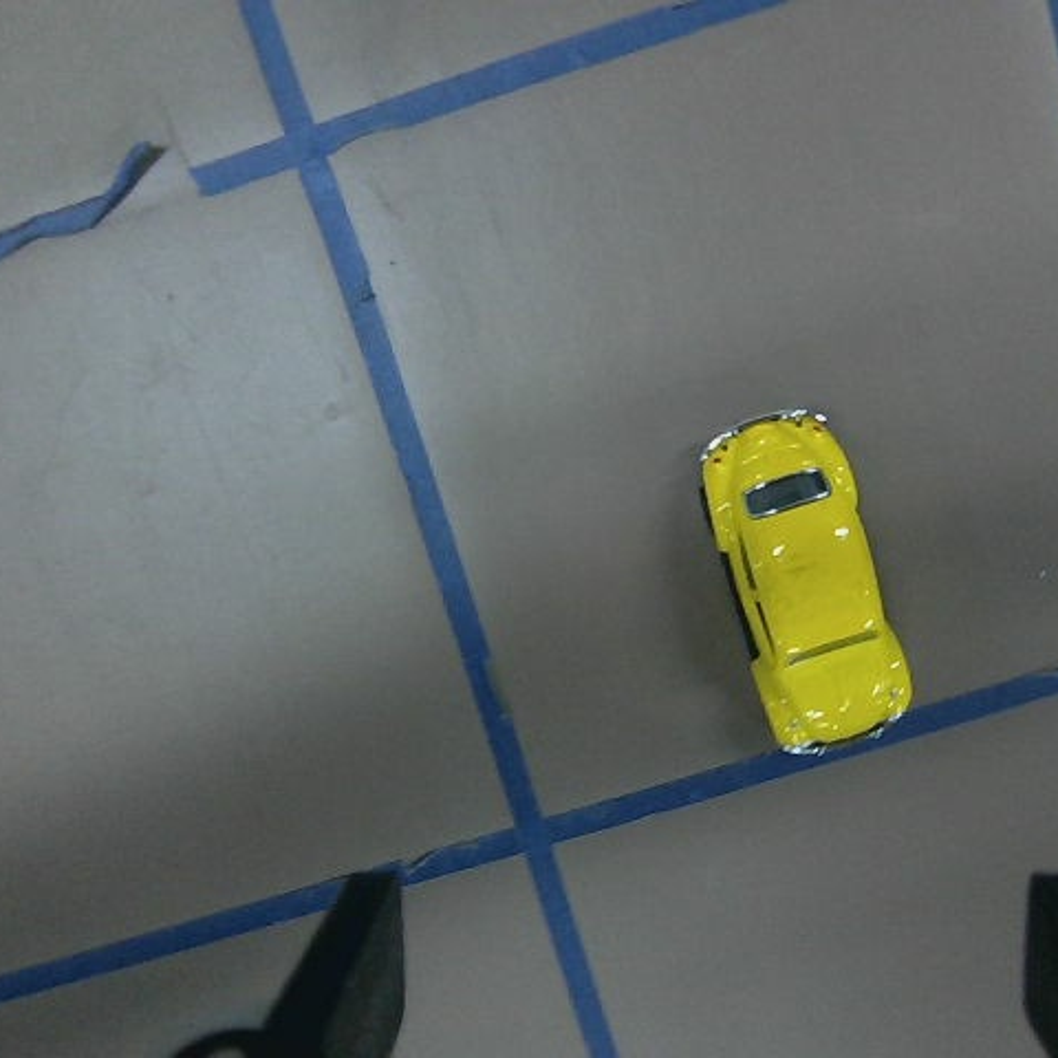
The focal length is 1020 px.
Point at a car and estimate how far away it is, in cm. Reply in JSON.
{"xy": [779, 490], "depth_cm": 31.5}
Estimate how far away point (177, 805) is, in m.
0.355
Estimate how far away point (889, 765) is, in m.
0.355
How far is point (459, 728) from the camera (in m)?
0.352
